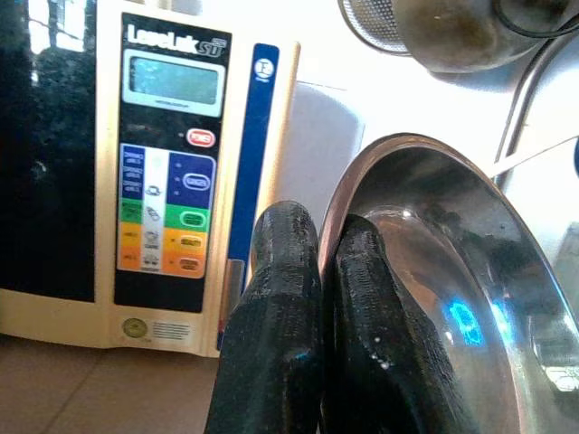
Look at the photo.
pixel x=191, y=84 distance to camera - 264 mm
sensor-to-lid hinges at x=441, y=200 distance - no lid hinges visible
bowl pixel - x=451, y=297
pixel x=254, y=326 range from camera - 60 mm
